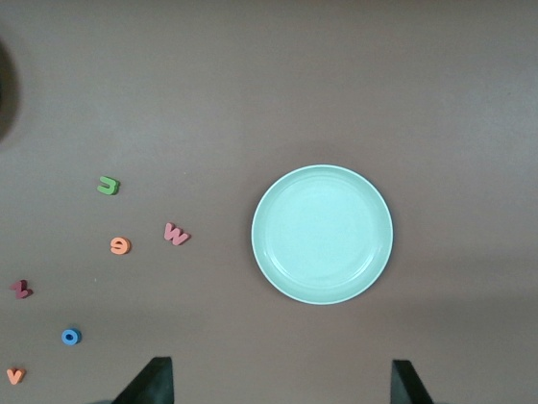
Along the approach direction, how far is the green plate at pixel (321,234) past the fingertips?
38.4 cm more.
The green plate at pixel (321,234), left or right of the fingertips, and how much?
My estimate is 3.1 cm right.
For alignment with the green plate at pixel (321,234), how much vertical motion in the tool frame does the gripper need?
Jog 1.3 cm up.
